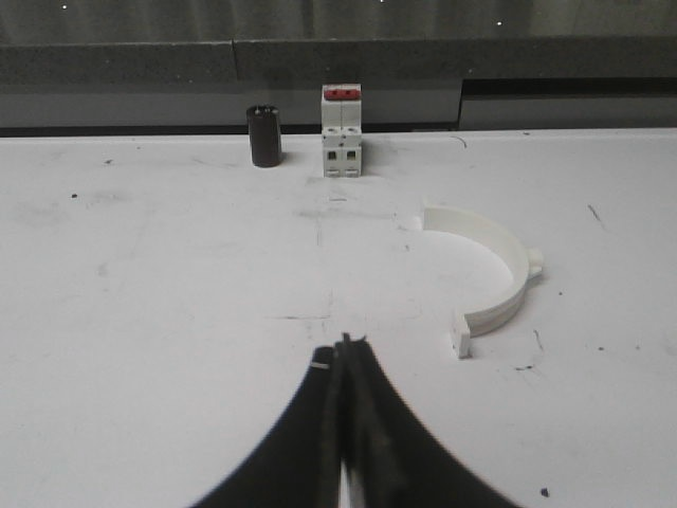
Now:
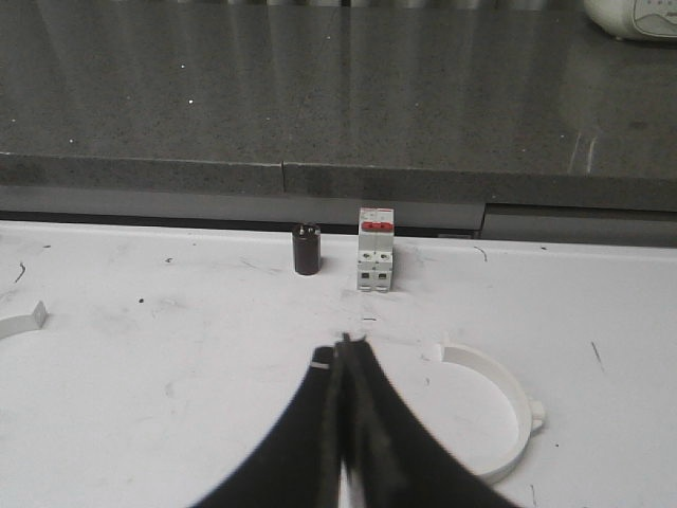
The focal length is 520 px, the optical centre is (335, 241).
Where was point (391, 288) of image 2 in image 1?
[362, 173]
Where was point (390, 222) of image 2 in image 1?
[357, 90]
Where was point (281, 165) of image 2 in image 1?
[232, 43]
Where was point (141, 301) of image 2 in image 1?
[74, 196]
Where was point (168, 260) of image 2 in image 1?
[108, 162]
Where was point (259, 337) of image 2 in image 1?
[212, 220]
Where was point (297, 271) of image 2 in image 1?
[256, 163]
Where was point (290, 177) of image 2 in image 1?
[243, 59]
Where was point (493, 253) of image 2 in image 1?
[473, 140]
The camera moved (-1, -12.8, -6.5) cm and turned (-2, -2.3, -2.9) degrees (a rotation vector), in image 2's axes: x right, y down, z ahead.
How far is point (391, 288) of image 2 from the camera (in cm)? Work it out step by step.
Same point in image 1: (362, 173)
Lens distortion: small
Corrected for the turn = (362, 173) rotated by (2, 2.3, 2.9) degrees = (387, 156)
Shift in y = 156 - 288 = -132 px
Pixels from centre = 156 - 241 = -85 px
Depth = (focal length * move down - pixels from centre * move ahead) / shift = (520 * (-12.8) - (-85) * (-6.5)) / (-132) = (-6656 - 552.5) / (-132) = -7208.5 / (-132) = 54.6 cm
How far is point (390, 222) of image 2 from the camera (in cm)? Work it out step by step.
Same point in image 1: (357, 90)
Lens distortion: small
Corrected for the turn = (357, 90) rotated by (2, 2.3, 2.9) degrees = (386, 72)
Shift in y = 72 - 222 = -150 px
Pixels from centre = 72 - 241 = -169 px
Depth = (focal length * move down - pixels from centre * move ahead) / shift = (520 * (-12.8) - (-169) * (-6.5)) / (-150) = (-6656 - 1098.5) / (-150) = -7754.5 / (-150) = 51.7 cm
